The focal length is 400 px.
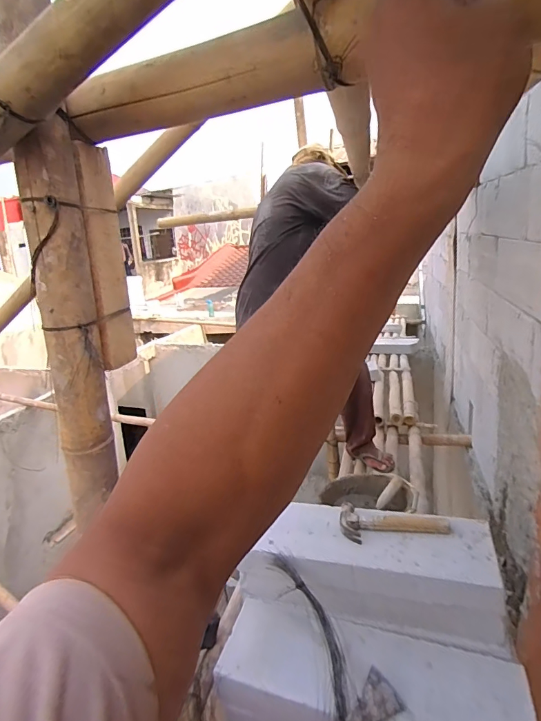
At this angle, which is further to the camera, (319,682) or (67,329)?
(319,682)

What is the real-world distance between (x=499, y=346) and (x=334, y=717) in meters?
1.238

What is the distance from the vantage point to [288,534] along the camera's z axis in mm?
1088

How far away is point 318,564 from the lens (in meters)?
1.007

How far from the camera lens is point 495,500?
1.600m

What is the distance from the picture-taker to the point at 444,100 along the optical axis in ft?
0.599

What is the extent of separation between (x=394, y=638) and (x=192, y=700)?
1.557ft

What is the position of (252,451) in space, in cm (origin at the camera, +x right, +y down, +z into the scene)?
(-1.0, 4.5, 21.0)

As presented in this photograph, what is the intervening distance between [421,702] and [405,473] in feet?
4.002

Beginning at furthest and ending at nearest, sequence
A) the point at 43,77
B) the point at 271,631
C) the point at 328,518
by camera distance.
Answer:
the point at 328,518 > the point at 271,631 > the point at 43,77

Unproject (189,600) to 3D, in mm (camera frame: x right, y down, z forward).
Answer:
(-41, 116, 206)

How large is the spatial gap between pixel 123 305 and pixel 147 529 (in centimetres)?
34.8

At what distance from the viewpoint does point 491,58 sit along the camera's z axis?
176 mm

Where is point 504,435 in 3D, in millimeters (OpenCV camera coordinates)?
(792, 249, 1482)

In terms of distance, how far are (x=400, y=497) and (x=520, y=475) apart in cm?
35.7

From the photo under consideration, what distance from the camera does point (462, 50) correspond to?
0.179 metres

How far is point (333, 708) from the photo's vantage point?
85.1 cm

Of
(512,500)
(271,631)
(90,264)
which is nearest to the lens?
(90,264)

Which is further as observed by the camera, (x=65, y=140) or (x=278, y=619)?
(x=278, y=619)

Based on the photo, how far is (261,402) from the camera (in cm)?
20.8

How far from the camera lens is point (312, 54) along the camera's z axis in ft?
0.931

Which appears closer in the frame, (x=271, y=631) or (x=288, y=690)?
(x=288, y=690)

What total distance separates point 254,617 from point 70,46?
117.4 cm
